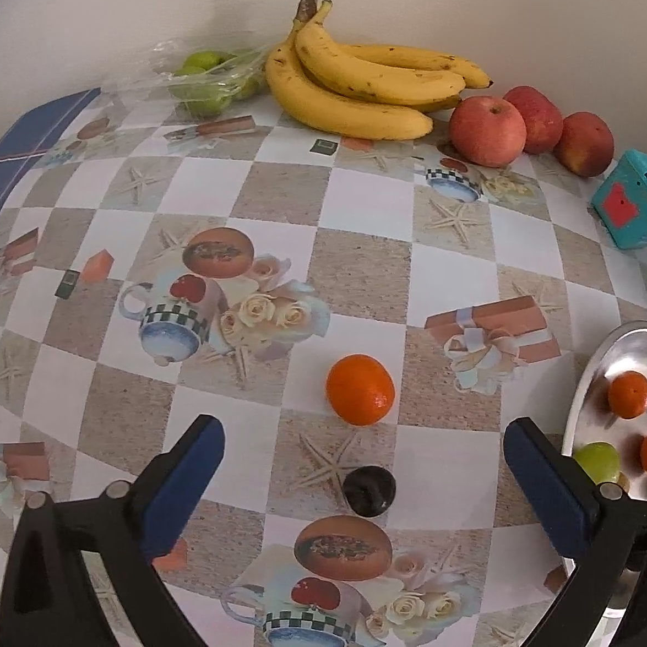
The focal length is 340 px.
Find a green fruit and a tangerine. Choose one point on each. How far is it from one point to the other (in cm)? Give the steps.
Green fruit: pixel (598, 459), depth ≈ 15.6 cm
Tangerine: pixel (359, 387), depth ≈ 16.0 cm
Gap across the image ≈ 15.4 cm
Depth gap = 16.0 − 15.6 = 0.4 cm
Distance = √(gap across the image² + depth gap²) = √(15.4² + 0.4²) = 15.4 cm
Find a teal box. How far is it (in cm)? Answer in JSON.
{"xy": [637, 203], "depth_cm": 22.8}
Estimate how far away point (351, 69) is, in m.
0.228
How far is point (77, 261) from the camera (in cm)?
19.7
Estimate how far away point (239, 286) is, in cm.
20.7
